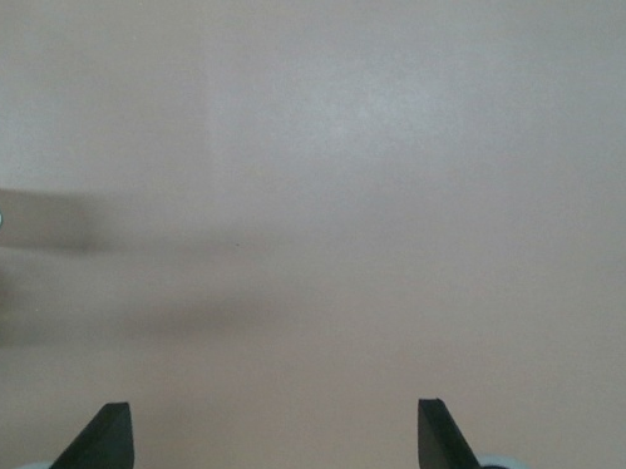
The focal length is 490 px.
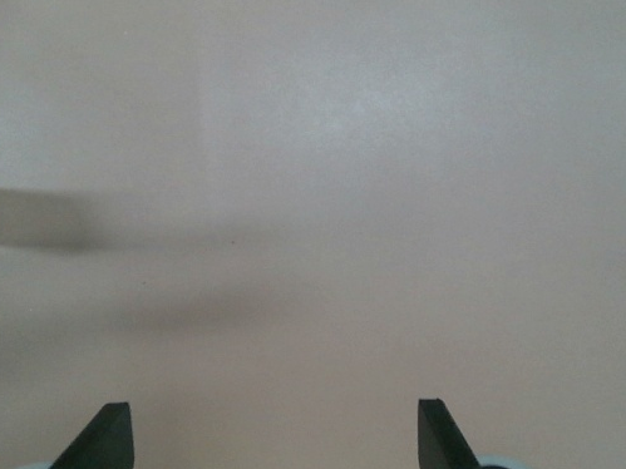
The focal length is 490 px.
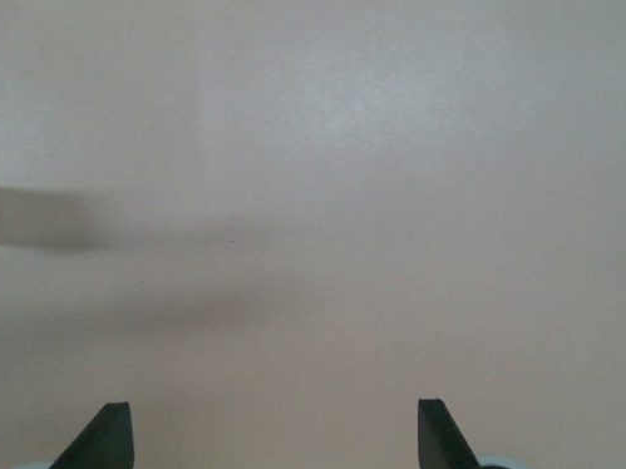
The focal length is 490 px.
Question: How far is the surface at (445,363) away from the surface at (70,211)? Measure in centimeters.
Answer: about 54.5 centimetres

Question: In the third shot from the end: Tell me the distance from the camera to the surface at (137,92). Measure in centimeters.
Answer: about 60.8 centimetres

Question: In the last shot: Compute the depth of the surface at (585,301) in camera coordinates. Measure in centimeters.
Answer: about 68.1 centimetres

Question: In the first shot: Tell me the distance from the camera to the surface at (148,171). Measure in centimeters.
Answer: about 62.4 centimetres

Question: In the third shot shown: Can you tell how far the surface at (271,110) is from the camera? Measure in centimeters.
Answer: about 61.3 centimetres

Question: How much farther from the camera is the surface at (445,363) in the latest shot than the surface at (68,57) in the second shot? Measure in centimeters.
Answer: 9.5 centimetres

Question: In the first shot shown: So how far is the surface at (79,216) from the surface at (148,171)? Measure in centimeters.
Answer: about 10.9 centimetres

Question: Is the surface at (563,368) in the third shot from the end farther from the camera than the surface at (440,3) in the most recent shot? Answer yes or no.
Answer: yes

